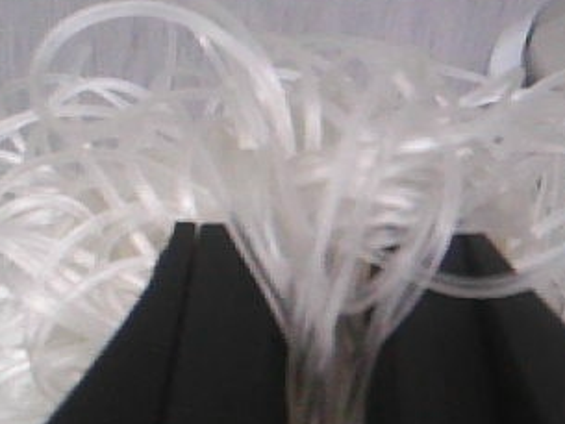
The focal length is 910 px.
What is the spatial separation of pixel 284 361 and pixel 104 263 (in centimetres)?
4.8

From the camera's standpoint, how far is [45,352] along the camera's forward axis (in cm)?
13.9

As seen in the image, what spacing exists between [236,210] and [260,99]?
0.053 feet

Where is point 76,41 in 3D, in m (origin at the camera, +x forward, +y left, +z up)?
(0.355, 0.081, 0.067)

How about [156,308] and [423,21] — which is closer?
[156,308]

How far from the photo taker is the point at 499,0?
0.345m

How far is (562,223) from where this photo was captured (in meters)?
0.131

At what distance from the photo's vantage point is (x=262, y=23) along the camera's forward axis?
1.165 feet

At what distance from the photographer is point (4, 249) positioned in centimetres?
14.4

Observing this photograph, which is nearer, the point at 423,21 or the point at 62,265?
the point at 62,265

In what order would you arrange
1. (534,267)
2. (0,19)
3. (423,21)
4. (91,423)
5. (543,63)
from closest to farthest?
(91,423)
(534,267)
(543,63)
(423,21)
(0,19)

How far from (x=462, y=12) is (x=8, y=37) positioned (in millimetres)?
182

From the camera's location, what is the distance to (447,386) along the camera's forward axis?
0.088m

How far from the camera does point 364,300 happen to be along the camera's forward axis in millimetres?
101

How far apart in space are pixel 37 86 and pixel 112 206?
0.231 metres

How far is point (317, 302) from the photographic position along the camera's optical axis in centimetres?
10.2

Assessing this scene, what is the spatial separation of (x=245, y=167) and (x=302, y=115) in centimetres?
1.1

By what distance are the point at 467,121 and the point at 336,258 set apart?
2.9cm

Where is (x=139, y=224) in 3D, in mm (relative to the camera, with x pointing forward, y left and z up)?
(127, 19, -2)

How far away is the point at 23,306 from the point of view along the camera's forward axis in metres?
0.145

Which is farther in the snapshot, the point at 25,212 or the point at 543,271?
the point at 25,212

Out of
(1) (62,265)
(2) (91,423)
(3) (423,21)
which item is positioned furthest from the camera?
(3) (423,21)

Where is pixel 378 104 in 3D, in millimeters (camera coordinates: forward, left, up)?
(117, -13, 14)
